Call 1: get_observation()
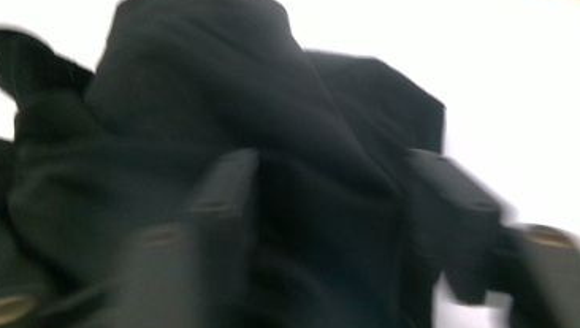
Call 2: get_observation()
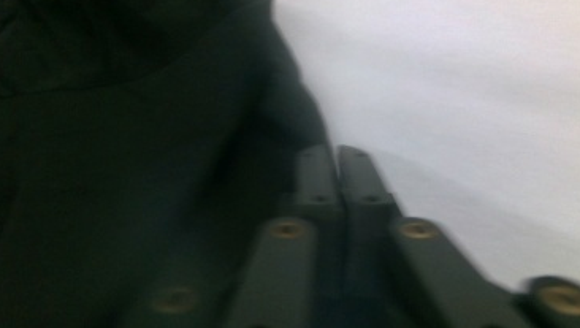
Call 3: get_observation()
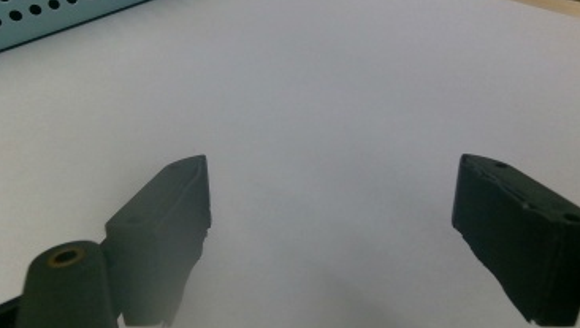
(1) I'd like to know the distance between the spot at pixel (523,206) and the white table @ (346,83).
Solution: 18.9 cm.
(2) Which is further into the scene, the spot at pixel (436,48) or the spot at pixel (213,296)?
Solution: The spot at pixel (436,48).
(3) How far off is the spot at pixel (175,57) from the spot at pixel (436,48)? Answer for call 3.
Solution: 21.3 cm.
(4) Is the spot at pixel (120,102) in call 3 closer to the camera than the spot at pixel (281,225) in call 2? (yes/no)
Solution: No.
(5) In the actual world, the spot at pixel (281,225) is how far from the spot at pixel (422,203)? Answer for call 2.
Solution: 8.1 cm.
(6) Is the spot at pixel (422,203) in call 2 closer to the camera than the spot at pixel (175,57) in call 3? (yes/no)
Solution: Yes.
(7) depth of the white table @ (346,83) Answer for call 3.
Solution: 24.7 cm.
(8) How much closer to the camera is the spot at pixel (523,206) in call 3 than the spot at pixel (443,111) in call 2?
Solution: 7.1 cm.
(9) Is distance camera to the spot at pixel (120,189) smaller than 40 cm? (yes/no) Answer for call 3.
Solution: Yes.
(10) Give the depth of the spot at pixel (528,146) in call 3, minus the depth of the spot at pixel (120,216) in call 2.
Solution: 5.7 cm.
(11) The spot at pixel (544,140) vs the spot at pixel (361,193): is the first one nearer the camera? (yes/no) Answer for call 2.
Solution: No.
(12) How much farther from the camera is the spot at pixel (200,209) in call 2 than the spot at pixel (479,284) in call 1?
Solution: 7.0 cm.
